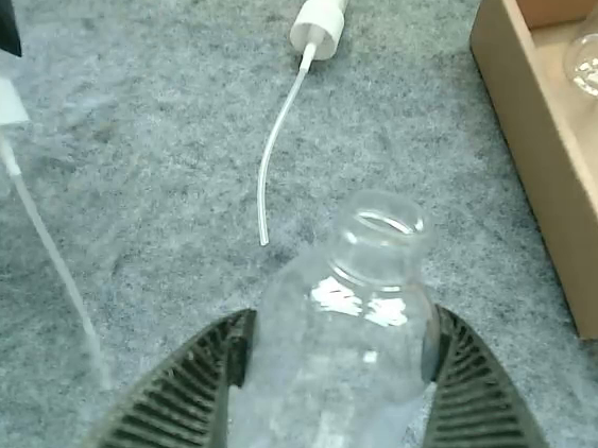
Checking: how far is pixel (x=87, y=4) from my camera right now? about 25.6 cm
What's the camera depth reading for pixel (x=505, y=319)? about 19.5 cm
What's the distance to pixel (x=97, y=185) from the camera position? about 22.2 cm
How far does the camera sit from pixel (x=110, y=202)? about 21.9 cm
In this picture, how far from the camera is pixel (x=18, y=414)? about 19.0 cm
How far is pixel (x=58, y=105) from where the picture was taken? about 23.6 cm
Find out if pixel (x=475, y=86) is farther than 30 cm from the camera no
